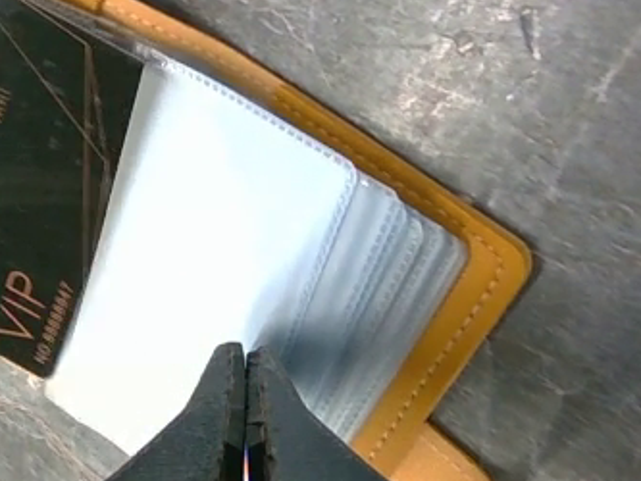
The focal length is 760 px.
depth of point (83, 306)
Answer:
6.8 inches
depth of point (620, 376)
Answer:
5.1 inches
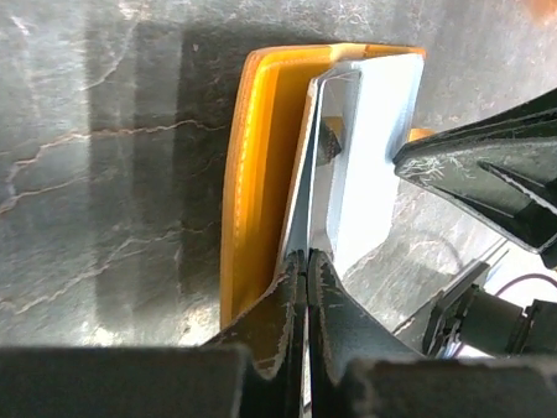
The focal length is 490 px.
depth of point (124, 181)
Answer:
4.8 inches
depth of point (62, 314)
Answer:
4.8 inches
